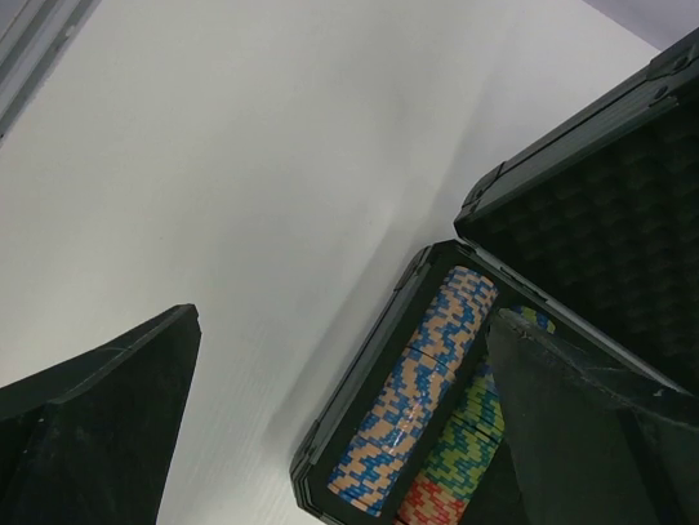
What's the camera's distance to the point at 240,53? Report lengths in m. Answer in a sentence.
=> The point at 240,53 sits 0.401 meters from the camera.
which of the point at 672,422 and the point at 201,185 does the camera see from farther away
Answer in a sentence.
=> Of the point at 672,422 and the point at 201,185, the more distant from the viewpoint is the point at 201,185.
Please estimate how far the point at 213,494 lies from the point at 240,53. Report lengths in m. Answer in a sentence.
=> The estimated distance from the point at 240,53 to the point at 213,494 is 0.337 meters.
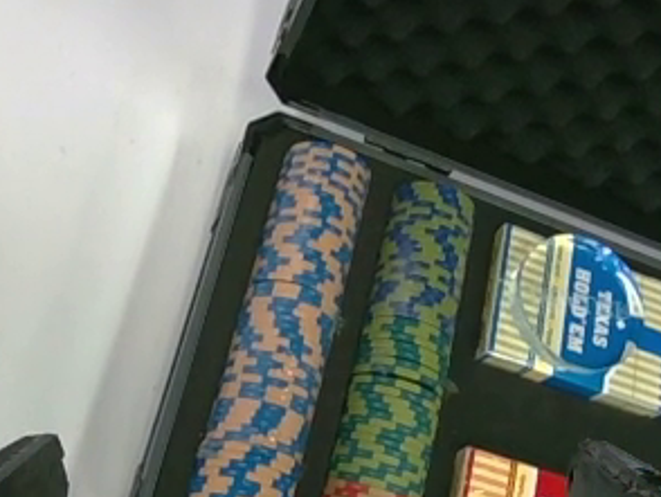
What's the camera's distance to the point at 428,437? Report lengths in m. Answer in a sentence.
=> The point at 428,437 sits 0.345 meters from the camera.
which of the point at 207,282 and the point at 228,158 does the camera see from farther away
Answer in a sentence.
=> Of the point at 207,282 and the point at 228,158, the more distant from the viewpoint is the point at 228,158.
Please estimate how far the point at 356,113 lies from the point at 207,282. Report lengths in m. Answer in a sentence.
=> The estimated distance from the point at 207,282 to the point at 356,113 is 0.103 meters.
